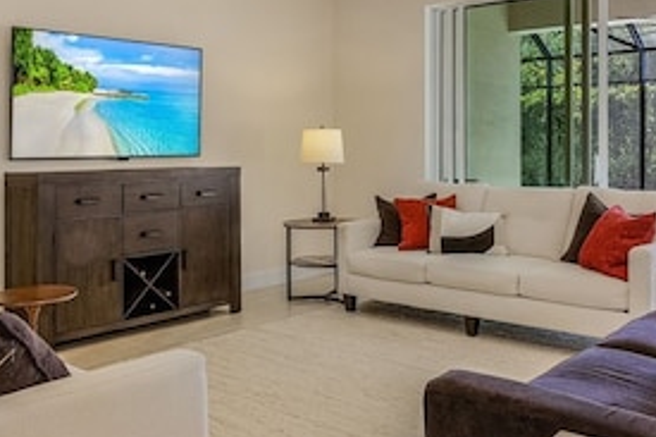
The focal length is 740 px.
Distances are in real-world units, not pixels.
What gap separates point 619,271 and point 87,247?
3142mm

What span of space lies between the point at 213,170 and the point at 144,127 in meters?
0.57

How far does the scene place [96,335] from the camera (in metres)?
4.74

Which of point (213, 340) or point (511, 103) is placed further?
point (511, 103)

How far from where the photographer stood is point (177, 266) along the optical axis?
510cm

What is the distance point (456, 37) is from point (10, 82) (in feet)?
11.5

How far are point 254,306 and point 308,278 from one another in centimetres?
98

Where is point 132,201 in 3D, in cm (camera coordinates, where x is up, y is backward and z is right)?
(12, -479, -125)

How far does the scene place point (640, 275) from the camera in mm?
4044

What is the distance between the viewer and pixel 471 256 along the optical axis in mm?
4888

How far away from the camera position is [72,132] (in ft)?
15.8

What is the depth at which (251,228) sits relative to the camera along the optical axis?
6.12m

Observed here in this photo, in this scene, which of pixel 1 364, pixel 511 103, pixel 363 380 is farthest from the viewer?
pixel 511 103

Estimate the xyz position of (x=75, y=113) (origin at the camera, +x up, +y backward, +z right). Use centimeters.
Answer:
(69, -480, -164)

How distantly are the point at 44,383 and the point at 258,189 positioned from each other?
173 inches

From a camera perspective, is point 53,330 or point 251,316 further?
point 251,316

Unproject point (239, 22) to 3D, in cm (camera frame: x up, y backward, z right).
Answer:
(158, -585, -71)

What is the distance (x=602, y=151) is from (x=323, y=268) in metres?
2.45

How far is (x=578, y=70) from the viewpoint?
17.9 feet

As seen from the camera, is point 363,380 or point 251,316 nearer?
point 363,380

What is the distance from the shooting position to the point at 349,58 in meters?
6.64

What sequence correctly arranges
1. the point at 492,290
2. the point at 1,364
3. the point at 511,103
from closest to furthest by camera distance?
the point at 1,364 < the point at 492,290 < the point at 511,103

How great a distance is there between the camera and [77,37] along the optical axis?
15.5 ft
